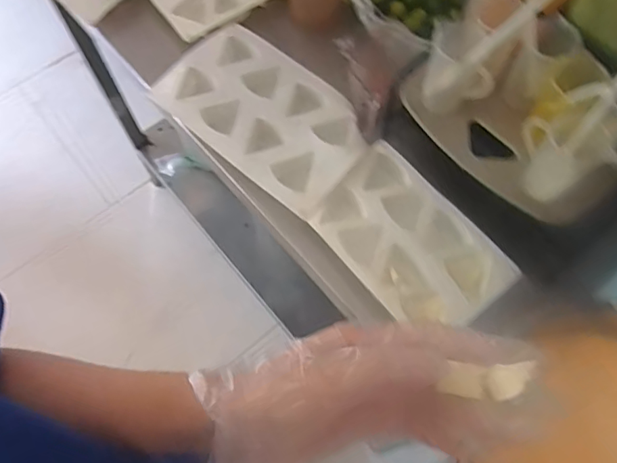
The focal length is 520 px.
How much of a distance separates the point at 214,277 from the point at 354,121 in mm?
914

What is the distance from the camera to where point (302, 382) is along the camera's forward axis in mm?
263

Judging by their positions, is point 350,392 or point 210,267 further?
point 210,267

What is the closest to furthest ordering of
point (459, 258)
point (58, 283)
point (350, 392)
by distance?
point (350, 392) → point (459, 258) → point (58, 283)

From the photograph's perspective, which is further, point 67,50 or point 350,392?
point 67,50

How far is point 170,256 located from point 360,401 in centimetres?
128.7

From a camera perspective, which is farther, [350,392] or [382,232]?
[382,232]

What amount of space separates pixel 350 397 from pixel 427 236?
0.361m

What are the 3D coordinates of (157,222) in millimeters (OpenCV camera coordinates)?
(-433, -26, 1503)

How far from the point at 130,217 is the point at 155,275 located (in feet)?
0.604

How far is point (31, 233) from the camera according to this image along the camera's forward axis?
145.9 cm

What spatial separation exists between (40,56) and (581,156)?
1.820 metres

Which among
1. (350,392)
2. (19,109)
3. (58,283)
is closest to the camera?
(350,392)

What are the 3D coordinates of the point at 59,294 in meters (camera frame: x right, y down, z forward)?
(-0.658, 0.165, 1.380)

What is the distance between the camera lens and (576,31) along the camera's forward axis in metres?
0.499

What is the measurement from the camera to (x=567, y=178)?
48.8cm

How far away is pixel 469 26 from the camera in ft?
1.713

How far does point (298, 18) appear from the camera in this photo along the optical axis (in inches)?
31.21

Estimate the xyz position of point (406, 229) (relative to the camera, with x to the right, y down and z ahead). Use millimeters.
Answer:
(113, -3, 600)

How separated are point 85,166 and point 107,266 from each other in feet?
1.068

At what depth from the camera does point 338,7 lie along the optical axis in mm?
755

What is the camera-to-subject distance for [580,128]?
46.7cm

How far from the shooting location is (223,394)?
27.4 centimetres
